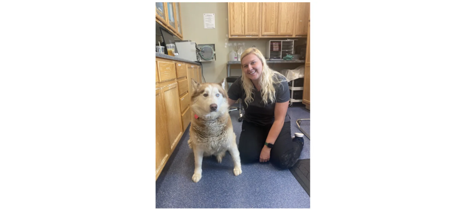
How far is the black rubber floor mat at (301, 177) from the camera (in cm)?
116.8
